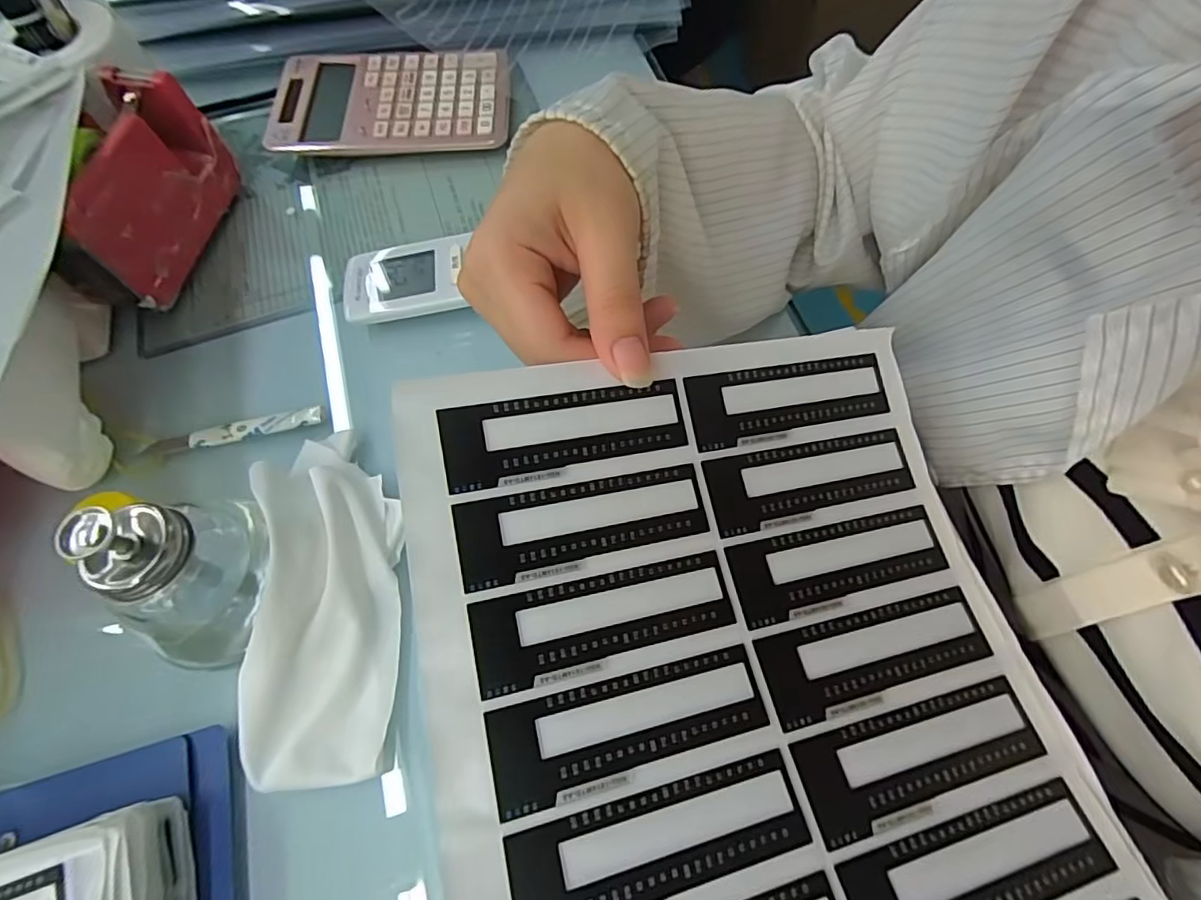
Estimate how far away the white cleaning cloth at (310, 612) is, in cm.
27.6
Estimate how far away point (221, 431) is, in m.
0.328
